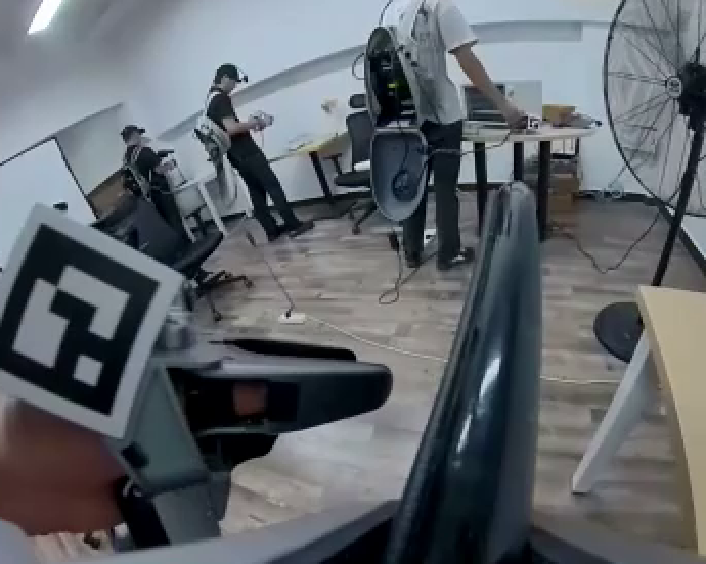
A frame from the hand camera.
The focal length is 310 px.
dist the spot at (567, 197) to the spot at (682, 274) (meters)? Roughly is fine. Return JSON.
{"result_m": 1.19}

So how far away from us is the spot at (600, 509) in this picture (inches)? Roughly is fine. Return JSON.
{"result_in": 22}

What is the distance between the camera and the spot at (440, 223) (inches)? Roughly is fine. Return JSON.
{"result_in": 70}

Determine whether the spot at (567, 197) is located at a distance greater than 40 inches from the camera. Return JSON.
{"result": true}

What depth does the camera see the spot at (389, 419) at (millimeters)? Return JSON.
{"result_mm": 1166}

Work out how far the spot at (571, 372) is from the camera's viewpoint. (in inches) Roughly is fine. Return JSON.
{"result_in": 40}

